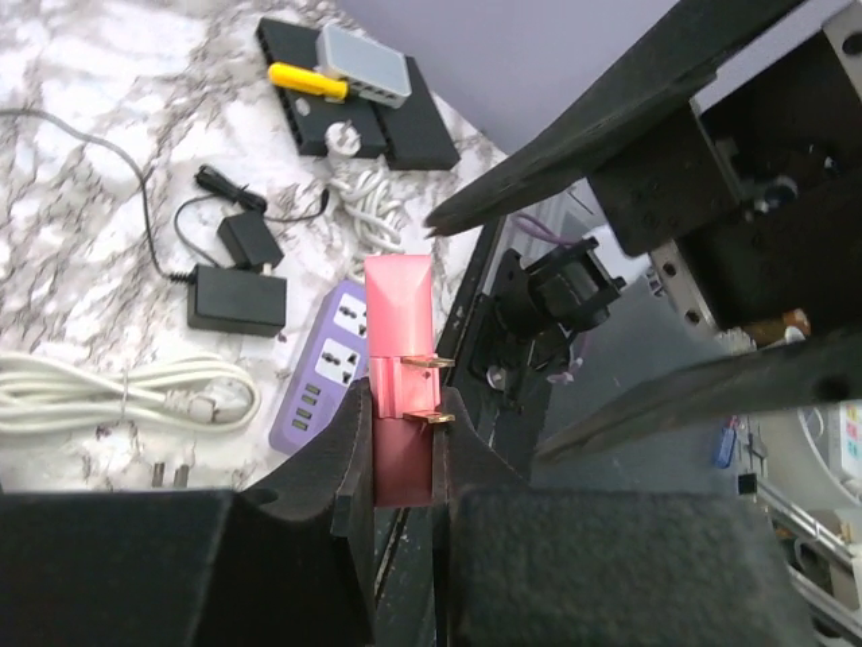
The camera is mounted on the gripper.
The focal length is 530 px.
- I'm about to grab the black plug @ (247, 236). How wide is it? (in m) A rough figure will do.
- 0.04 m.
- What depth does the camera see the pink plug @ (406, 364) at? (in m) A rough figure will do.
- 0.12 m.
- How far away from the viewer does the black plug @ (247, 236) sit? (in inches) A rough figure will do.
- 18 in.
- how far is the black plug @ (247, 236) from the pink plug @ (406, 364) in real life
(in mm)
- 368 mm.
